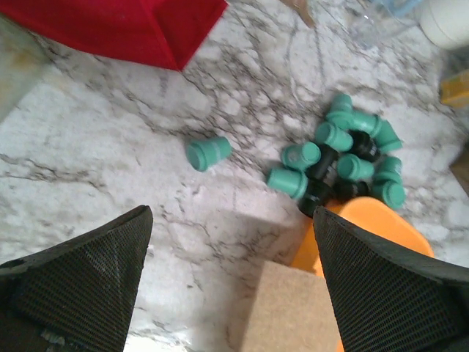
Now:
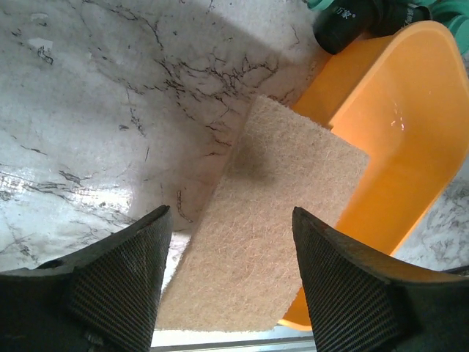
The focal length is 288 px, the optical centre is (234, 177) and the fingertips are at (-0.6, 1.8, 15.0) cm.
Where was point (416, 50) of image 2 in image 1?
[363, 210]
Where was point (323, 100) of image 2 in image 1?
[310, 251]
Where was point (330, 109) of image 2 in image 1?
[313, 258]
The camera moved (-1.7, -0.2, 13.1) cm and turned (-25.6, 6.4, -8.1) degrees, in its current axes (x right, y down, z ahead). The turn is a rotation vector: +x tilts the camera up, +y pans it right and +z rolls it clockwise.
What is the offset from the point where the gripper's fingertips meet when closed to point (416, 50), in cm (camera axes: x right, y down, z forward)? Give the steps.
In image 1: (363, 210)
Lens distortion: small
Corrected for the turn = (363, 210) rotated by (25.6, -6.4, 8.1) degrees = (333, 95)
Shift in x = 333 − 416 = -83 px
Pixels from centre = 333 − 234 = 99 px
Depth = (focal length × move right − pixels from centre × move ahead) / shift = (288 × (-1.7) − 99 × 13.1) / (-83) = (-489.6 − 1296.9) / (-83) = -1786.5 / (-83) = 21.5 cm
Right of the camera ≈ 13.8 cm
Down from the camera ≈ -9.6 cm
Offset = (right, down, depth) − fingertips = (13.8, -9.6, 21.5) − (-0.6, 1.8, 15.0) = (14.4, -11.4, 6.5) cm
If I closed now, would that point be between the fingertips? no
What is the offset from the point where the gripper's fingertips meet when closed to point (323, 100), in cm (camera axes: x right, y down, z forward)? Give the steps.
In image 1: (310, 251)
Lens distortion: small
Corrected for the turn = (310, 251) rotated by (25.6, -6.4, 8.1) degrees = (273, 128)
Shift in x = 273 − 323 = -50 px
Pixels from centre = 273 − 234 = 39 px
Depth = (focal length × move right − pixels from centre × move ahead) / shift = (288 × (-1.7) − 39 × 13.1) / (-50) = (-489.6 − 510.9) / (-50) = -1000.5 / (-50) = 20.0 cm
Right of the camera = (x − centre x) × depth / focal length = (323 − 234) × 20.0 / 288 = 6.2 cm
Down from the camera = (y − centre y) × depth / focal length = (100 − 177) × 20.0 / 288 = -5.3 cm
Offset = (right, down, depth) − fingertips = (6.2, -5.3, 20.0) − (-0.6, 1.8, 15.0) = (6.8, -7.1, 5.0) cm
If I closed now, would that point be between the fingertips? no
